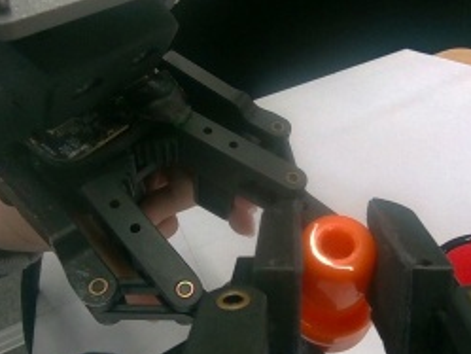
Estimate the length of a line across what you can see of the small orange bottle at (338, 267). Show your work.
Real span ≈ 3.1 cm
Opposite edges: (336, 351), (340, 217)
Span in the image = √((340 - 336)² + (351 - 217)²) = 134 px
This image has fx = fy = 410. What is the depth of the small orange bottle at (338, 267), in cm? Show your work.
Distance = focal length · real span / span in the image = 410 · 3.1 / 134 = 9.5 cm
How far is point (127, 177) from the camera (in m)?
0.127
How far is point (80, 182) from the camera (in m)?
0.120
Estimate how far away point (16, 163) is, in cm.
11.6
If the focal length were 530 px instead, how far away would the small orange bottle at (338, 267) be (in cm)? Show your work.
Distance = focal length · real span / span in the image = 530 · 3.1 / 134 = 12.3 cm
